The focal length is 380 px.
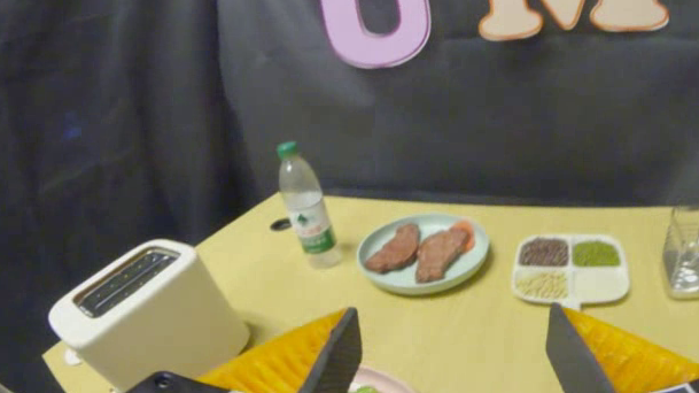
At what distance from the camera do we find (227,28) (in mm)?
917

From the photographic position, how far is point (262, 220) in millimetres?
875

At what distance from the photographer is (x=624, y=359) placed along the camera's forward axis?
0.271ft

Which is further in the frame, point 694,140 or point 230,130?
point 230,130

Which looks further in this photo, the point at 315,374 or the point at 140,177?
the point at 140,177

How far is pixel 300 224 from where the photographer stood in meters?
0.60

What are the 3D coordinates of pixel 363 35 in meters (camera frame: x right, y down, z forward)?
(0.011, -0.378, 0.715)

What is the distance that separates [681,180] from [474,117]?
0.43 m

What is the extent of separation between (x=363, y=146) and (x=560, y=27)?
0.51 metres

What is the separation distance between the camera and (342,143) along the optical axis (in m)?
0.88

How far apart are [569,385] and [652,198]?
0.66 meters

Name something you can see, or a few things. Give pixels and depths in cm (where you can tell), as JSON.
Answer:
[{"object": "toaster", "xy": [148, 309]}, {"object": "table", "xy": [473, 347], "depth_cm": 39.2}]

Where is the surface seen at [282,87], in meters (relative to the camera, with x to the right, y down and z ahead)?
(-0.178, -0.300, 0.898)

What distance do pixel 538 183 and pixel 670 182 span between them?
265mm

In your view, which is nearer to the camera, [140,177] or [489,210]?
[489,210]

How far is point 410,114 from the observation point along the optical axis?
747mm

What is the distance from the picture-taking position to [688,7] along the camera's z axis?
336mm

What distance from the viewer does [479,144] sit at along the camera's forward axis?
691 millimetres
